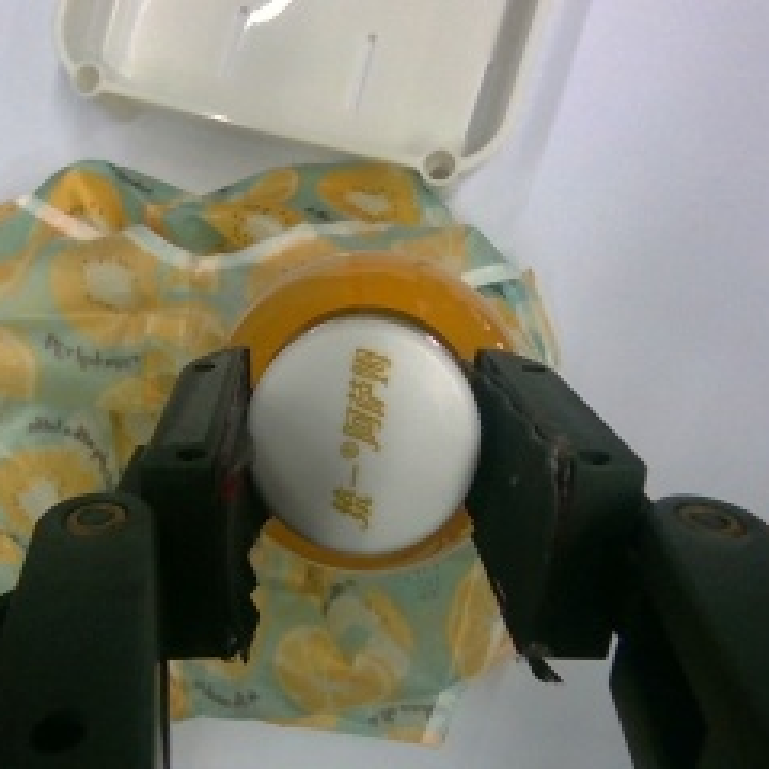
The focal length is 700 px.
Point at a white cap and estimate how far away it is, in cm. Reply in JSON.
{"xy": [366, 427], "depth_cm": 9.5}
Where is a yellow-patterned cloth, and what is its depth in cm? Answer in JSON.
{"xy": [110, 270], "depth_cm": 26.3}
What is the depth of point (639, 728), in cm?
7.0
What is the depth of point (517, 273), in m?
0.276
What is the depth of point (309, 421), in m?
0.096
